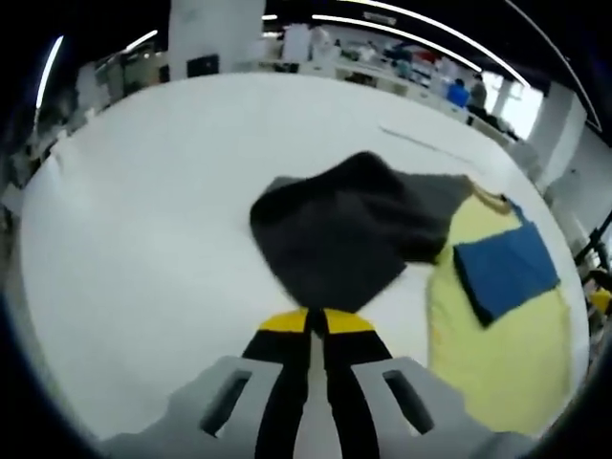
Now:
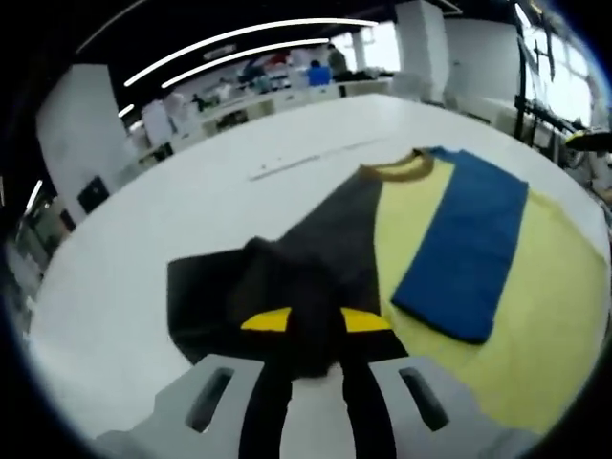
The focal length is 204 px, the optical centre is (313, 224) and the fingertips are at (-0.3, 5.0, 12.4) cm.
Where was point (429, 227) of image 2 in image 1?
[489, 237]
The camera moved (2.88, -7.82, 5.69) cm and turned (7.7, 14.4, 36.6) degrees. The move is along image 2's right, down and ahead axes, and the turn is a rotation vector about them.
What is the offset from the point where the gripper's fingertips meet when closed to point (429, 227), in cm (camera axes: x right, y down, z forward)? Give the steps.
In image 1: (489, 237)
Lens distortion: too large to triangulate
Estimated depth ≈ 18.0 cm
Right of the camera ≈ 11.6 cm
Down from the camera ≈ 0.2 cm
Offset = (right, down, depth) − fingertips = (11.6, 0.2, 18.0) − (-0.3, 5.0, 12.4) = (11.9, -4.8, 5.6) cm
Would the fingertips close on that exact spot? no
